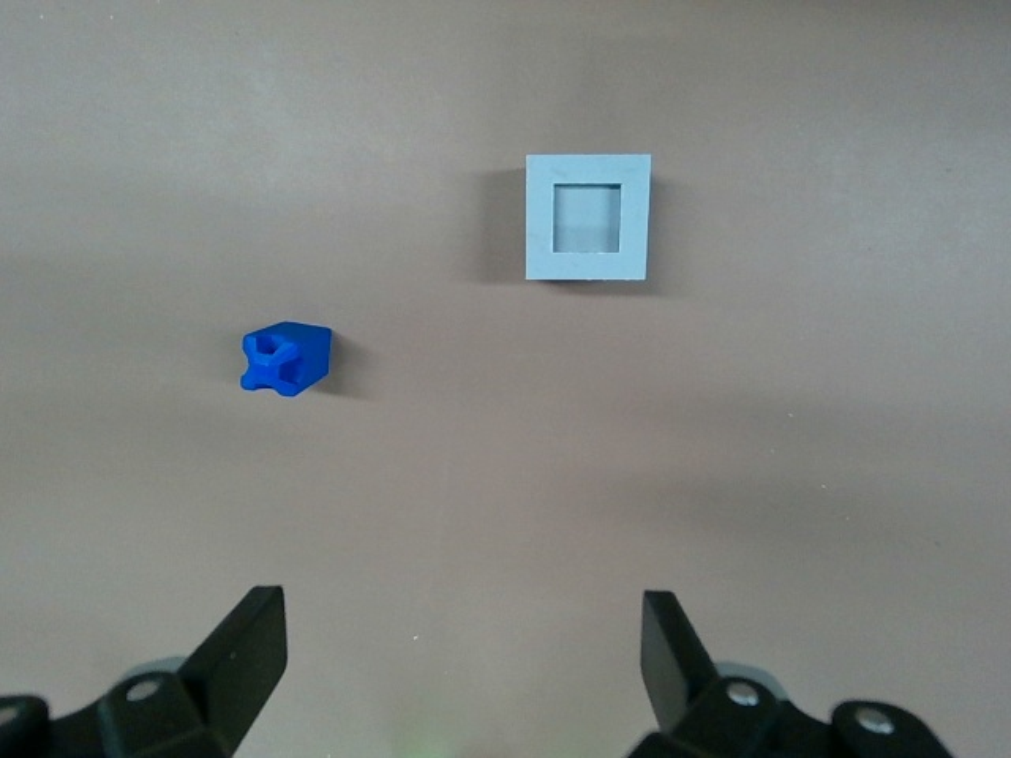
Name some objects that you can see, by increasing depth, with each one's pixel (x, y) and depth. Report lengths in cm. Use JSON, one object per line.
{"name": "blue plastic block", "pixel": [588, 215], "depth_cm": 45.6}
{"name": "blue plastic block", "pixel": [283, 357], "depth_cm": 47.9}

